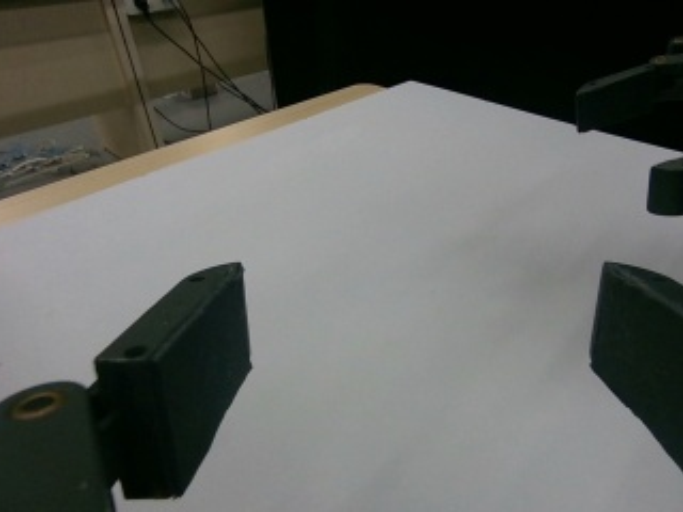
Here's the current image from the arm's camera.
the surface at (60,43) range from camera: 117.6 centimetres
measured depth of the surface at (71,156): 144.2 centimetres
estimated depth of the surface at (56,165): 141.8 centimetres
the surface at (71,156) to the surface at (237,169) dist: 105.4 centimetres
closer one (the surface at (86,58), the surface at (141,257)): The surface at (141,257)
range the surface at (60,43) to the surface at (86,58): 5.9 centimetres
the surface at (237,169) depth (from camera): 63.9 centimetres
